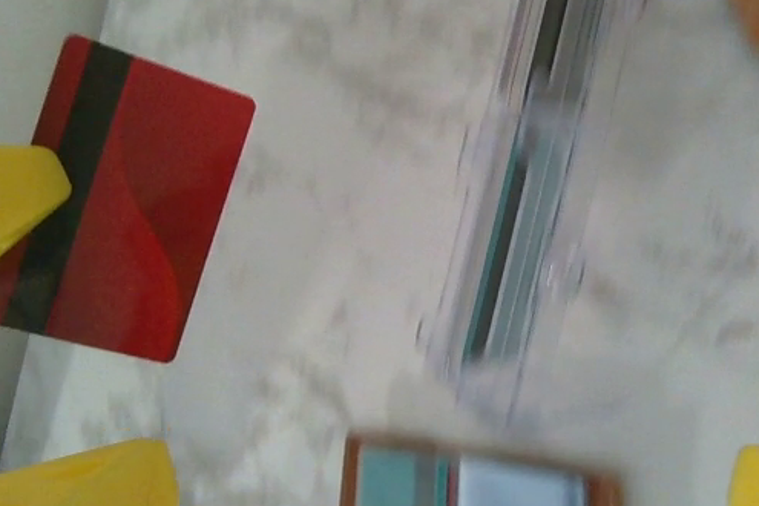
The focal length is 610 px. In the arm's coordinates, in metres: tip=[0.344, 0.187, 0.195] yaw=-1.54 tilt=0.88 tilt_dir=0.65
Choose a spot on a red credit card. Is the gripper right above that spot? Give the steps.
Red credit card: at (147, 138)
Spot straight below the gripper: (723, 423)
Error right in the picture ≈ -0.108 m
Error up in the picture ≈ 0.083 m
Picture right, in the arm's axes = (cos(yaw), sin(yaw)) = (cos(-1.54), sin(-1.54)) = (0.031, -1.000)
Picture up, in the arm's axes = (-sin(yaw), cos(yaw)) = (1.000, 0.031)
Move = error right × picture right + error up × picture up = -0.108 × (0.031, -1.000) + 0.083 × (1.000, 0.031) = (0.080, 0.111) m
New position = tip + move = (0.344, 0.187) + (0.080, 0.111) = (0.424, 0.298) m
Distance to move = √(0.080² + 0.111²) = 0.137 m
Lined up (within 0.02 m)? 0.137 ≥ 0.02, so no
